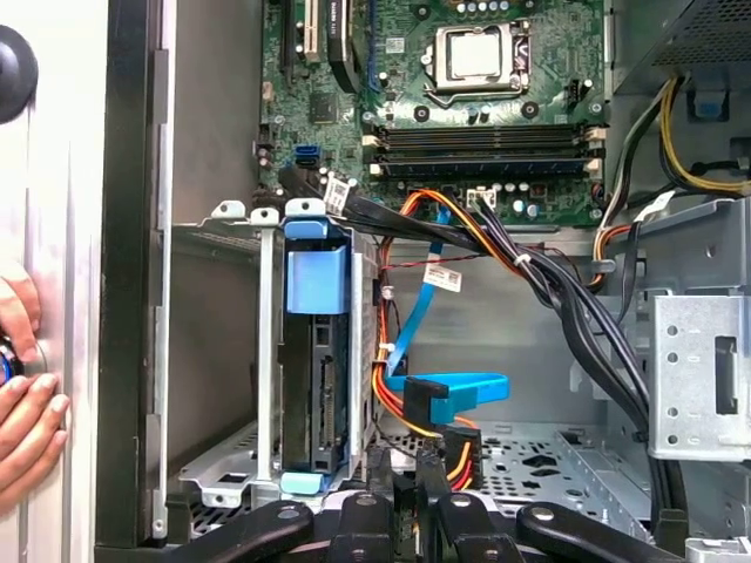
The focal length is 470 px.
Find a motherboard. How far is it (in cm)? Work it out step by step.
Pixel: (471, 100)
Edge pixels: (261, 106), (605, 114)
Apparent size = √((605 − 261)² + (114 − 106)²) = 344 px
Real size ≈ 24.3 cm
Distance = focal length × real size / apparent size = 470 × 24.3 / 344 = 33.2 cm
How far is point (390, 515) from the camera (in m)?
0.11
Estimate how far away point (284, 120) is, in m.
0.34
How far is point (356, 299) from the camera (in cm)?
20.2
